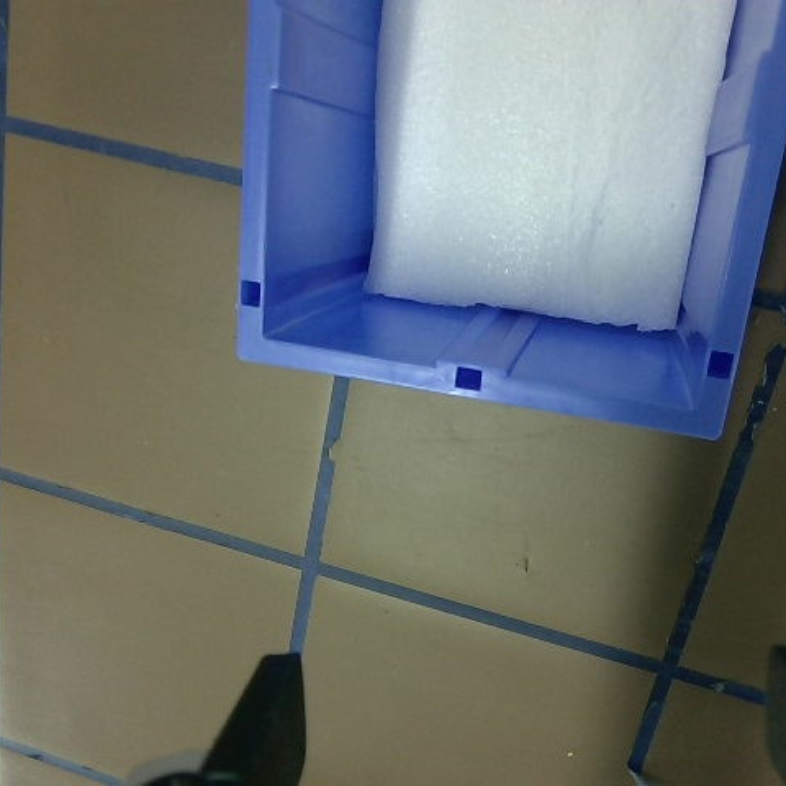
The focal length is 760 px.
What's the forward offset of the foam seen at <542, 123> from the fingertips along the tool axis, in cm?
23.4
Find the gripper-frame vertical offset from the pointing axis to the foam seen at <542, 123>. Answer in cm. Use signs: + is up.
16.9
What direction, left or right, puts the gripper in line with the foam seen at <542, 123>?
right
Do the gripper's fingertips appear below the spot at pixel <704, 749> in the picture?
no
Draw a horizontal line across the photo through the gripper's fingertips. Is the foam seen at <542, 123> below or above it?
above
